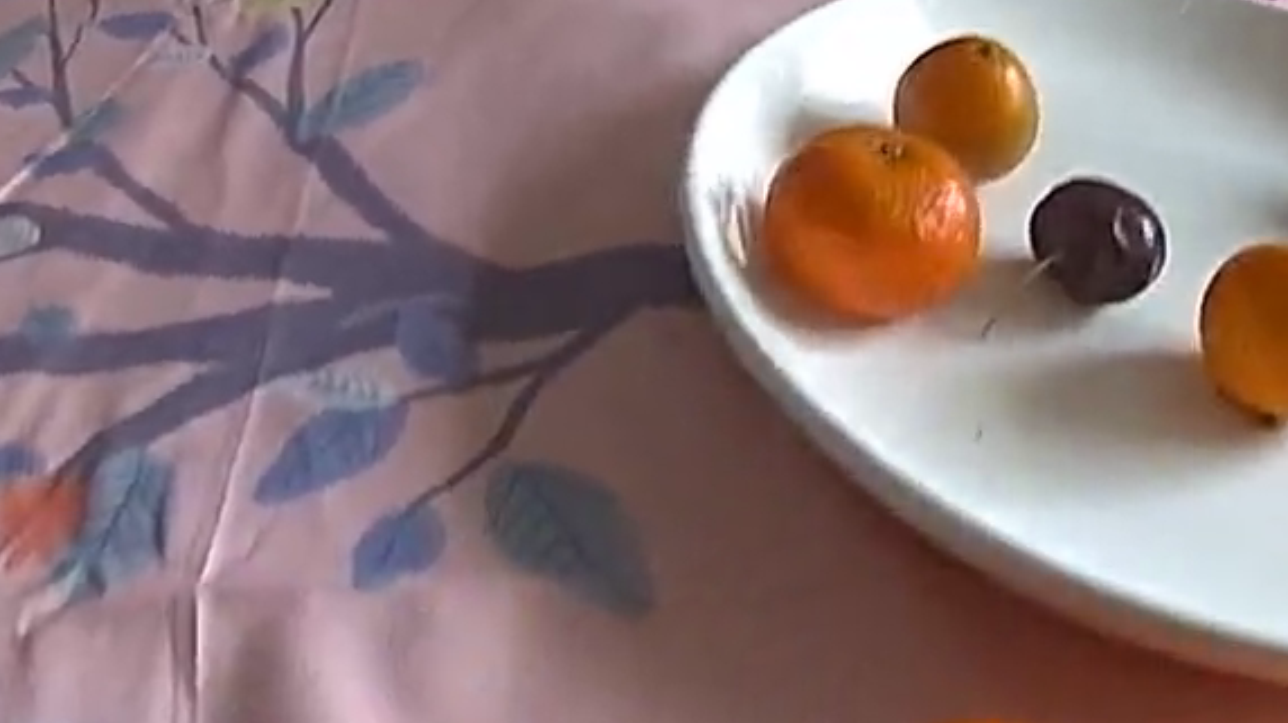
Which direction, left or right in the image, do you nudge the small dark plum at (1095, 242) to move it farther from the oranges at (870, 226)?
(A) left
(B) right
(B)
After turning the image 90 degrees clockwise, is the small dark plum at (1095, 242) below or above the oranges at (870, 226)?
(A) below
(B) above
(A)
